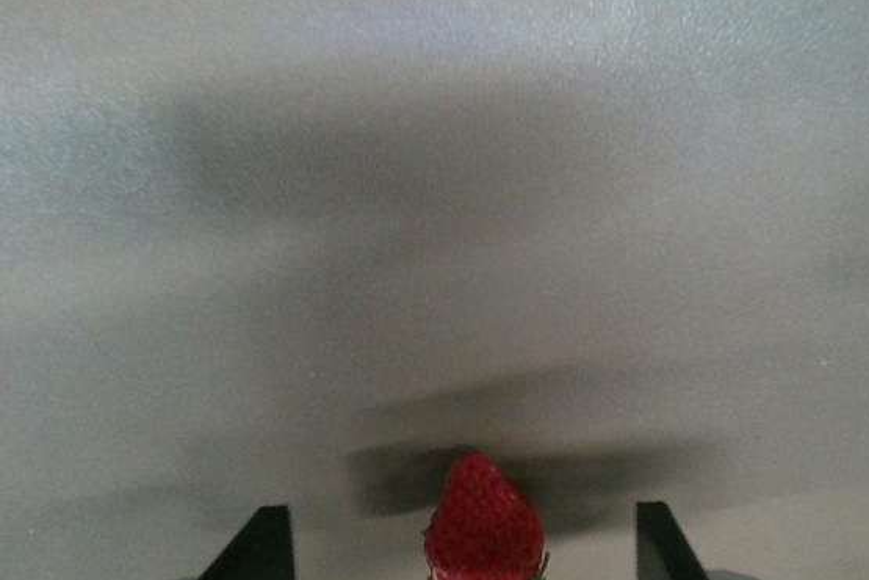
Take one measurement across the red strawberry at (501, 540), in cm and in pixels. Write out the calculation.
Physical span ≈ 3.0 cm
Edges: (433, 515), (544, 556)
Apparent span = √((544 - 433)² + (556 - 515)²) = 118 px
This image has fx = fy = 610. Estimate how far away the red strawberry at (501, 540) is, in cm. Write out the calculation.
Distance from the camera = focal length · physical span / apparent span = 610 · 3.0 / 118 = 15.5 cm
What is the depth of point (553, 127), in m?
0.130
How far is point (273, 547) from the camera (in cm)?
13.9
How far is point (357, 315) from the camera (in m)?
0.145
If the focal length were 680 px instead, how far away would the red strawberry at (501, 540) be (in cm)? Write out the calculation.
Distance from the camera = focal length · physical span / apparent span = 680 · 3.0 / 118 = 17.3 cm
